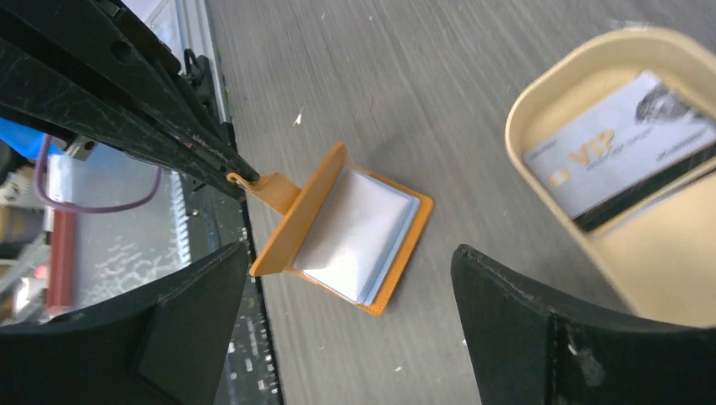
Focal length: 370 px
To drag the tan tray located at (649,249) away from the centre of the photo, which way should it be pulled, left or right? Right.
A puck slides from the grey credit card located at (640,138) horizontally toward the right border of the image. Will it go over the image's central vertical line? No.
